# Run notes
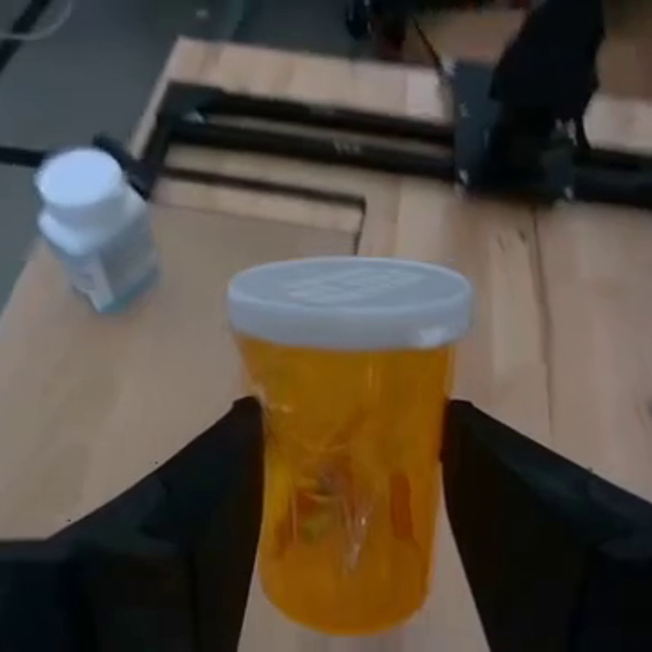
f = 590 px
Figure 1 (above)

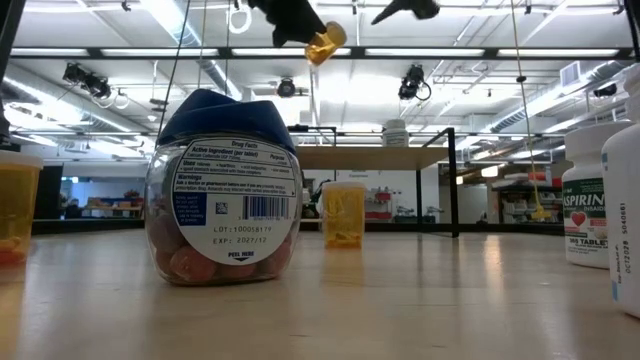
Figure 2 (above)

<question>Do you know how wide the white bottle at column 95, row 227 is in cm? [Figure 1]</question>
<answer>5.4</answer>
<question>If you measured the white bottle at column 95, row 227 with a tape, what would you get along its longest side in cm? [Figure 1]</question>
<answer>9.1</answer>
